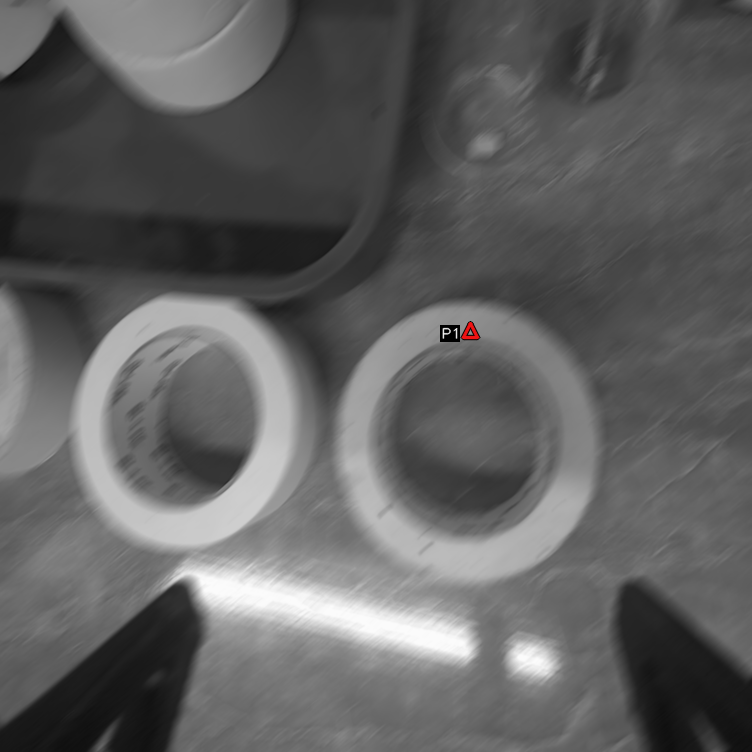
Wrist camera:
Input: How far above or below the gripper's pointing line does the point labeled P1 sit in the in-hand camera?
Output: 1.6 cm up
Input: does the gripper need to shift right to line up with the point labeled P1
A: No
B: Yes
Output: B: Yes
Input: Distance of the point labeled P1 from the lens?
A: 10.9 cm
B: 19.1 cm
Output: B: 19.1 cm
